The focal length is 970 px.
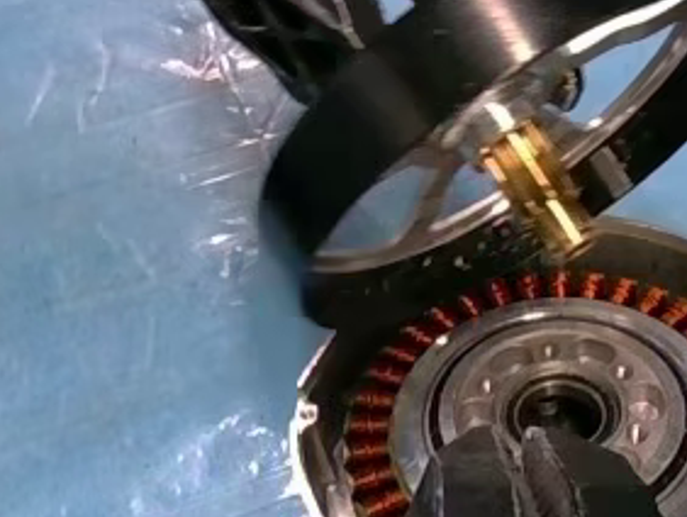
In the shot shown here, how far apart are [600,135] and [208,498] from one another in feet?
0.37

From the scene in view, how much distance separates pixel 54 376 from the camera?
24.1 cm

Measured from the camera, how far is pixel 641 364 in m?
0.14

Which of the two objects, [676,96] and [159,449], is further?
[159,449]

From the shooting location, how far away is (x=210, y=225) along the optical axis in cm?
27.6

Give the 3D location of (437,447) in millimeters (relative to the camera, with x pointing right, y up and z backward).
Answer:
(15, -29, -146)

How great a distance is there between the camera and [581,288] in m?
0.16

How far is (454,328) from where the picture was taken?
0.530 feet

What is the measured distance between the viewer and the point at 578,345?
5.86 inches

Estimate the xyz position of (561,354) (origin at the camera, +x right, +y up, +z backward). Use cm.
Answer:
(3.4, -1.5, -14.9)

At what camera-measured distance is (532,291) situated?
16.1 centimetres

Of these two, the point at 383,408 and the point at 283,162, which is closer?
the point at 283,162

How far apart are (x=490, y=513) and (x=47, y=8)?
35.5 centimetres

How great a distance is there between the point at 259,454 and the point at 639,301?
9.5 cm

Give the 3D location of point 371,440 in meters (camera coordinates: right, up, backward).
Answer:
(0.005, -0.029, -0.151)

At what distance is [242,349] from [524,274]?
95 millimetres

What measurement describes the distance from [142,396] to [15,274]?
0.07 m

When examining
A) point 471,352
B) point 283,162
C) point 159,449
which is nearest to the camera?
point 283,162

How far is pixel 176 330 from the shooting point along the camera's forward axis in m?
0.25

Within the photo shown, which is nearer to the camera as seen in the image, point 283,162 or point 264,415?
point 283,162

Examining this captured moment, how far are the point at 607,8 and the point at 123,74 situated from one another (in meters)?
0.25

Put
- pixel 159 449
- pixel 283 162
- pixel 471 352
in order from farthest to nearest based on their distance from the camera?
1. pixel 159 449
2. pixel 471 352
3. pixel 283 162

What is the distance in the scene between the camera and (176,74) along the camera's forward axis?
33.7 centimetres
